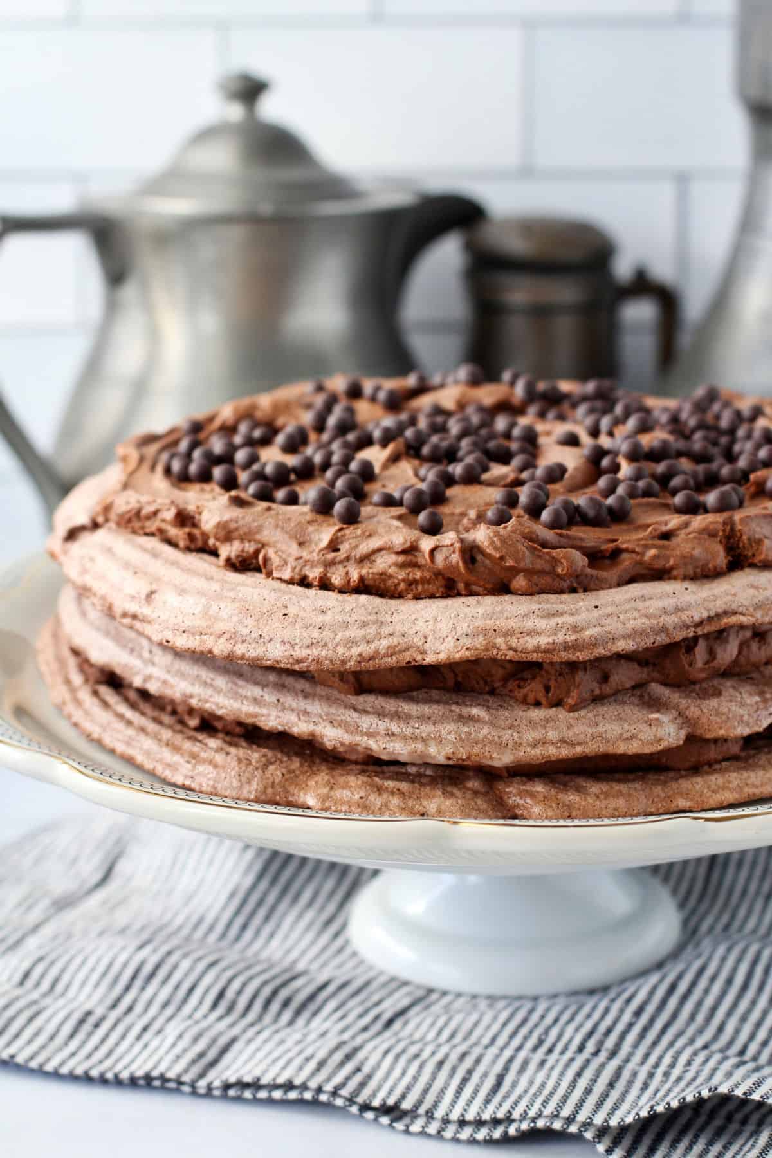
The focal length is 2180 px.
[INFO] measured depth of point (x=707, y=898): 725 mm
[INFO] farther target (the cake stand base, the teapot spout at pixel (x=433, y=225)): the teapot spout
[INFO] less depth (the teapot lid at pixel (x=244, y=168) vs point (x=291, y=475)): point (x=291, y=475)
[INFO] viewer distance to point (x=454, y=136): 1042 mm
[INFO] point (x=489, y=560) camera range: 623 mm
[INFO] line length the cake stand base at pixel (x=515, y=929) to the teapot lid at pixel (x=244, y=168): 372 mm
